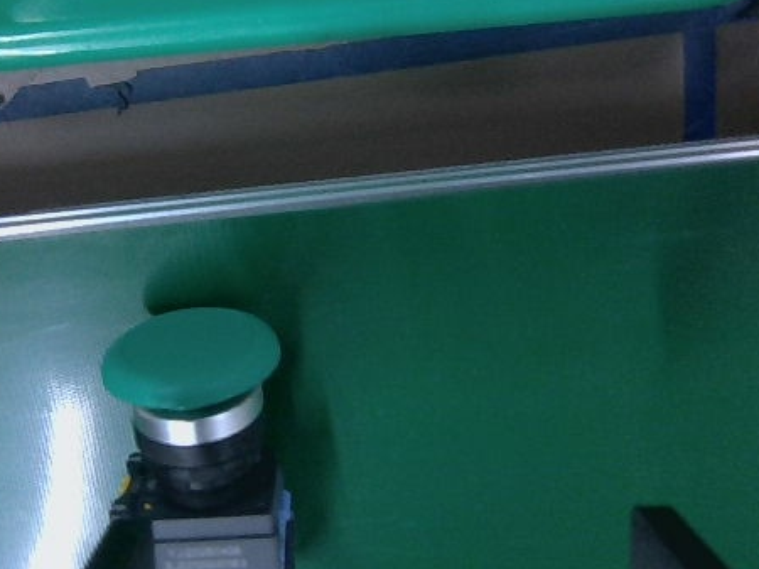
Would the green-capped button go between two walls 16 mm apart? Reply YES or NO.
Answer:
NO
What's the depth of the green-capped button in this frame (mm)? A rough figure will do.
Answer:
175 mm
